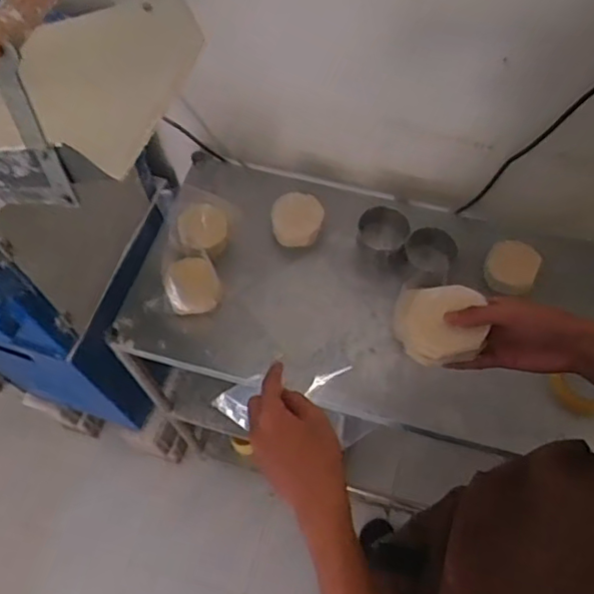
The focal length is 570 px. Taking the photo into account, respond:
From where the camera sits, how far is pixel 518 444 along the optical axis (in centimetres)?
79.4

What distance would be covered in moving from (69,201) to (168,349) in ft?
1.004

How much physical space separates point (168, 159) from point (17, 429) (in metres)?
1.078

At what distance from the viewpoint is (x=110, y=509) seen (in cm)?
149.0

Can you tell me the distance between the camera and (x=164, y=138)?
3.325ft

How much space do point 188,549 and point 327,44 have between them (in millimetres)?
1255

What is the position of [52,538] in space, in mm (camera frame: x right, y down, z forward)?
(-628, 620, 1472)

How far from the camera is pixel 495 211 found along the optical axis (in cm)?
94.8

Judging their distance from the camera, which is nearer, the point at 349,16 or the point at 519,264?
the point at 349,16

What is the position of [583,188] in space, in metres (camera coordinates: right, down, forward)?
(0.435, -0.164, 0.862)

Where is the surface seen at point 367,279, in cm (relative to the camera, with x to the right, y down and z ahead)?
(11.5, -2.8, 93.2)

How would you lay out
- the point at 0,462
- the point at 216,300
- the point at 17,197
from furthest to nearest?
the point at 0,462, the point at 216,300, the point at 17,197

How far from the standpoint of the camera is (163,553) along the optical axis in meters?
1.459

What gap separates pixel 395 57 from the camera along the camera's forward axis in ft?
2.393

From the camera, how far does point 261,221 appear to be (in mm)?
983

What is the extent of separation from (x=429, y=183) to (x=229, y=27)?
0.407m

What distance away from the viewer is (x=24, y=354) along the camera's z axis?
3.300ft

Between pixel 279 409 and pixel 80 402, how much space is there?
2.819ft

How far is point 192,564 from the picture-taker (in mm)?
1450

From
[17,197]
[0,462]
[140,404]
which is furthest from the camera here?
[0,462]

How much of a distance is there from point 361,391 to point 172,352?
0.928ft

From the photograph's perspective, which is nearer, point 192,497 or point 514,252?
point 514,252

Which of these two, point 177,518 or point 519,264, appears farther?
point 177,518
